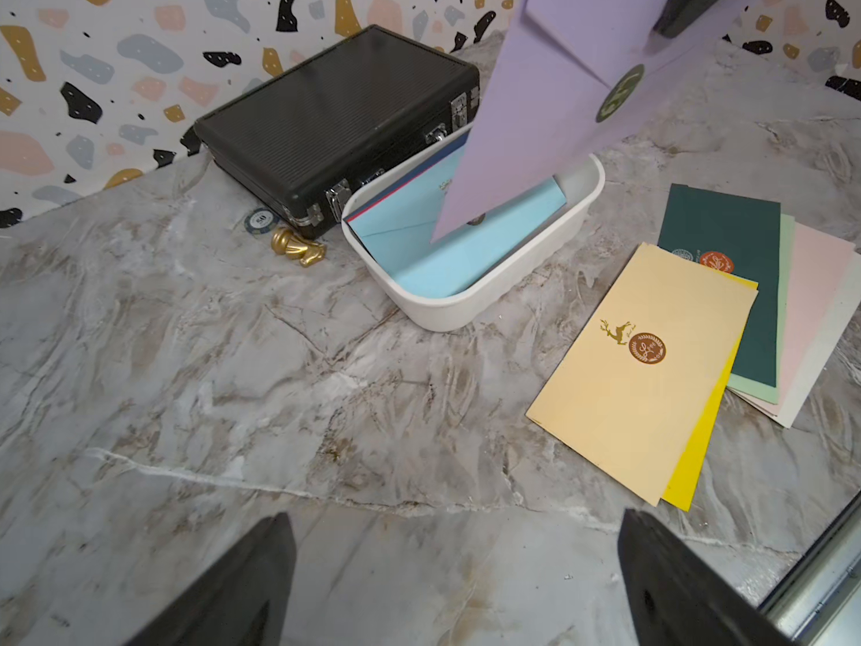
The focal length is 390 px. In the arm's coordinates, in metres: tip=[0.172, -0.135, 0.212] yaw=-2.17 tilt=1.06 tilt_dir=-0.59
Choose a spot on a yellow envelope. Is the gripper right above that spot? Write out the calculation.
Yellow envelope: pixel (689, 468)
Spot straight below the gripper: (461, 571)
Error right in the image ≈ 0.173 m
Error up in the image ≈ 0.062 m
Image right, in the arm's axes = (cos(yaw), sin(yaw)) = (cos(-2.17), sin(-2.17)) = (-0.564, -0.826)
Image up, in the arm's axes = (-sin(yaw), cos(yaw)) = (0.826, -0.564)
Move = error right × image right + error up × image up = 0.173 × (-0.564, -0.826) + 0.062 × (0.826, -0.564) = (-0.046, -0.178) m
New position = tip + move = (0.172, -0.135) + (-0.046, -0.178) = (0.126, -0.313) m
Distance to move = √((-0.046)² + (-0.178)²) = 0.184 m
Lined up (within 0.02 m)? 0.184 ≥ 0.02, so no
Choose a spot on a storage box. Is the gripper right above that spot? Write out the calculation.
Storage box: pixel (480, 301)
Spot straight below the gripper: (461, 571)
Error right in the image ≈ 0.018 m
Error up in the image ≈ 0.184 m
Image right, in the arm's axes = (cos(yaw), sin(yaw)) = (cos(-2.17), sin(-2.17)) = (-0.564, -0.826)
Image up, in the arm's axes = (-sin(yaw), cos(yaw)) = (0.826, -0.564)
Move = error right × image right + error up × image up = 0.018 × (-0.564, -0.826) + 0.184 × (0.826, -0.564) = (0.142, -0.119) m
New position = tip + move = (0.172, -0.135) + (0.142, -0.119) = (0.314, -0.254) m
Distance to move = √(0.142² + (-0.119)²) = 0.185 m
Lined up (within 0.02 m)? 0.185 ≥ 0.02, so no
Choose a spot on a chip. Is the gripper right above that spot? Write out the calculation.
Chip: pixel (260, 219)
Spot straight below the gripper: (461, 571)
Error right in the image ≈ -0.227 m
Error up in the image ≈ 0.318 m
Image right, in the arm's axes = (cos(yaw), sin(yaw)) = (cos(-2.17), sin(-2.17)) = (-0.564, -0.826)
Image up, in the arm's axes = (-sin(yaw), cos(yaw)) = (0.826, -0.564)
Move = error right × image right + error up × image up = -0.227 × (-0.564, -0.826) + 0.318 × (0.826, -0.564) = (0.391, 0.008) m
New position = tip + move = (0.172, -0.135) + (0.391, 0.008) = (0.563, -0.127) m
Distance to move = √(0.391² + 0.008²) = 0.391 m
Lined up (within 0.02 m)? 0.391 ≥ 0.02, so no
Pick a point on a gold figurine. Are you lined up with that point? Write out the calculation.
Gold figurine: pixel (298, 245)
Spot straight below the gripper: (461, 571)
Error right in the image ≈ -0.168 m
Error up in the image ≈ 0.269 m
Image right, in the arm's axes = (cos(yaw), sin(yaw)) = (cos(-2.17), sin(-2.17)) = (-0.564, -0.826)
Image up, in the arm's axes = (-sin(yaw), cos(yaw)) = (0.826, -0.564)
Move = error right × image right + error up × image up = -0.168 × (-0.564, -0.826) + 0.269 × (0.826, -0.564) = (0.317, -0.013) m
New position = tip + move = (0.172, -0.135) + (0.317, -0.013) = (0.489, -0.148) m
Distance to move = √(0.317² + (-0.013)²) = 0.317 m
Lined up (within 0.02 m)? 0.317 ≥ 0.02, so no
